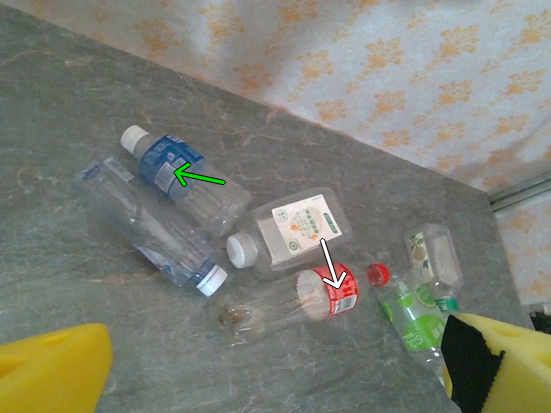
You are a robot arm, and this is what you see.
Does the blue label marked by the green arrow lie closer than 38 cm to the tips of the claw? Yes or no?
Yes.
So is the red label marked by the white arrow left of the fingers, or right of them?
From what I can see, right.
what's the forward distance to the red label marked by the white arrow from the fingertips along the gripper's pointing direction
Approximately 25 cm.
